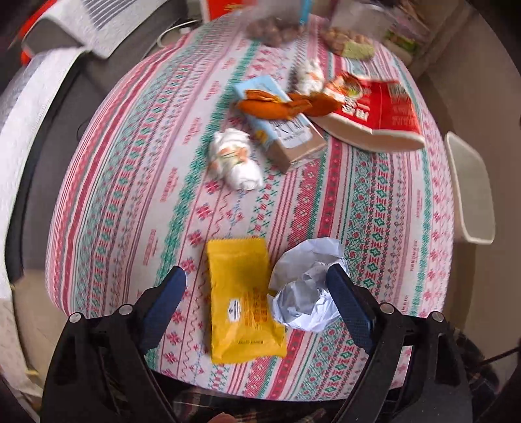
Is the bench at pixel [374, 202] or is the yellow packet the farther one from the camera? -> the bench
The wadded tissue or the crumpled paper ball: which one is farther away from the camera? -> the wadded tissue
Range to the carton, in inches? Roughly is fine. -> 7 in
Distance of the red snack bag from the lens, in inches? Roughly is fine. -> 7 in
